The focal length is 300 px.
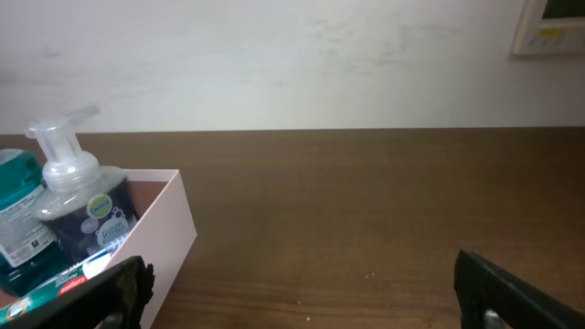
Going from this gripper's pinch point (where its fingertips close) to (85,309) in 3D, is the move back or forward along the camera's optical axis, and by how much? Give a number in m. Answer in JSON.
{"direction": "back", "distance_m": 0.027}

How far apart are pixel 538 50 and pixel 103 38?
794mm

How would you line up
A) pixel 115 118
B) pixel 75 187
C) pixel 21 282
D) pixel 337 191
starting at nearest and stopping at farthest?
pixel 75 187
pixel 21 282
pixel 337 191
pixel 115 118

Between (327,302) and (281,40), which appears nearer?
(327,302)

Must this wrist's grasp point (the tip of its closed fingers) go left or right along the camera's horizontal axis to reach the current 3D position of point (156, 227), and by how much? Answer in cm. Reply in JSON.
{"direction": "left", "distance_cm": 12.0}

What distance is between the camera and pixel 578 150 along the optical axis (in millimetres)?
499

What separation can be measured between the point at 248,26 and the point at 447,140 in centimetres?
42.7

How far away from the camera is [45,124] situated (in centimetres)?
24.7

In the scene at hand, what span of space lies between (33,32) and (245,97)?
0.423 metres

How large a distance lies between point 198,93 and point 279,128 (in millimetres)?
179

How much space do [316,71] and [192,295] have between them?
44.2 cm

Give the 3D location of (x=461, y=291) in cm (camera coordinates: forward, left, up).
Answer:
(8.9, -5.2, -3.9)

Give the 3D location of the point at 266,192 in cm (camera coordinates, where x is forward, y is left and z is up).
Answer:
(43.6, 3.4, -4.2)

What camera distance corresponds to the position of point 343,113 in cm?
60.8

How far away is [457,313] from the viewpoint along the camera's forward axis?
0.846 feet

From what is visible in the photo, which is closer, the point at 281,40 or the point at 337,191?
the point at 337,191

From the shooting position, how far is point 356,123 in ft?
2.022

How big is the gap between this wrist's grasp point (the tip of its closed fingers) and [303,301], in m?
0.206

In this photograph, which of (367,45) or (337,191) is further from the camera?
(367,45)

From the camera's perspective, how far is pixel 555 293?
0.271 metres

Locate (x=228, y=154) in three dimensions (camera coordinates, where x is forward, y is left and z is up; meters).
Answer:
(0.545, 0.113, 0.016)

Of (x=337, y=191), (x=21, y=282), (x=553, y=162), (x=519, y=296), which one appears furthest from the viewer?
(x=553, y=162)

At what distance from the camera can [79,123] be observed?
0.657m

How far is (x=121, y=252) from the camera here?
218mm

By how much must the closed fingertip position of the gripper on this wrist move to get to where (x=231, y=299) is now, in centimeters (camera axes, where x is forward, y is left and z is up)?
(18.7, 5.5, -9.5)

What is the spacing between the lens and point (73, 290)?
0.071 meters

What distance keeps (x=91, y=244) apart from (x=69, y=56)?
1.616 ft
